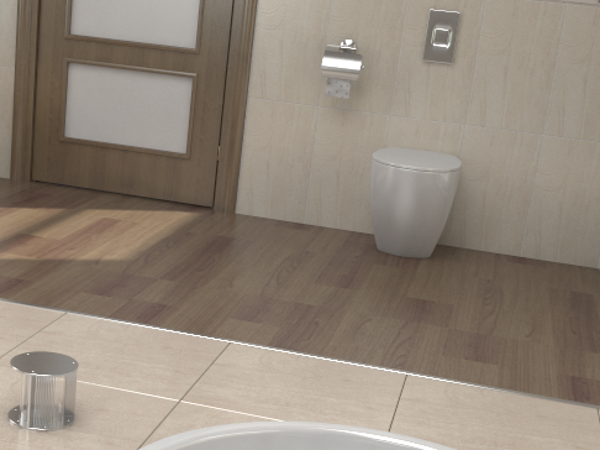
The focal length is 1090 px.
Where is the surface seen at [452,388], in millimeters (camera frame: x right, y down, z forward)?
(404, 436, 2928)

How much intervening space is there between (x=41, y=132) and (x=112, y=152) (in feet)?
1.15

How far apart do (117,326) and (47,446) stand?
850 millimetres

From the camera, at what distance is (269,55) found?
15.2ft

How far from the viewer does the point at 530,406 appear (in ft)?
9.42

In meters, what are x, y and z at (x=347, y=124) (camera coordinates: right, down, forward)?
(0.19, -0.41, 4.63)

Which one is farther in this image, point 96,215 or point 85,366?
point 96,215

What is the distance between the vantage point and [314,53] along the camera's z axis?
4.60 m

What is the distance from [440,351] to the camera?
127 inches

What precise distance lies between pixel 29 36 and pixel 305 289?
1.94m

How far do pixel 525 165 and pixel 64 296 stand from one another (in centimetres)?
207

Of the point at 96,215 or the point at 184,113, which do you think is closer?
the point at 96,215

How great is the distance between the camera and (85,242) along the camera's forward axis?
3.98 meters

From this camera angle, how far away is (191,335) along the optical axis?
3.09m

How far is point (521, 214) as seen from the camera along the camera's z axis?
4561 mm

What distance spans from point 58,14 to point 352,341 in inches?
92.4

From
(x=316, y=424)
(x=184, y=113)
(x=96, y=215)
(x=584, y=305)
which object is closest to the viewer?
(x=316, y=424)

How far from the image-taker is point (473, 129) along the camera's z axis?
454 centimetres

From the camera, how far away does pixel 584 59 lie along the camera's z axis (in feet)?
14.5

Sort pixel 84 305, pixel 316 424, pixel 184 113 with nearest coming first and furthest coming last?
pixel 316 424, pixel 84 305, pixel 184 113

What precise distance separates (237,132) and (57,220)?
89 cm

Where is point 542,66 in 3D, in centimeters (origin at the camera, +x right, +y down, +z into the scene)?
(94, -61, 444)

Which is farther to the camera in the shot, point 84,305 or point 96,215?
point 96,215
